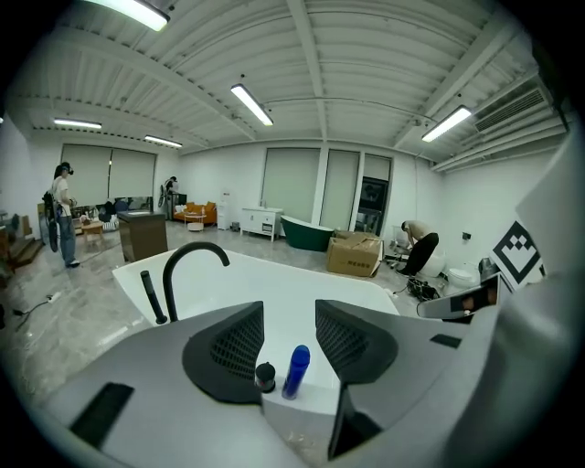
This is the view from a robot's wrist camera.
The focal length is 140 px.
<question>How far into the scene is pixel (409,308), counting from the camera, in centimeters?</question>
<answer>124.1 cm.</answer>
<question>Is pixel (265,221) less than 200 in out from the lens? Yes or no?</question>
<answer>Yes.</answer>
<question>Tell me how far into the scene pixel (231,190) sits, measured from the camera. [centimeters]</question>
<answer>401.5 cm.</answer>
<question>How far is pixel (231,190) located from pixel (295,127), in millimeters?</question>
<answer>2576 mm.</answer>
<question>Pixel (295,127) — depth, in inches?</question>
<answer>110.8 in.</answer>
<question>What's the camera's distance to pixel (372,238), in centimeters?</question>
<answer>192.8 cm.</answer>
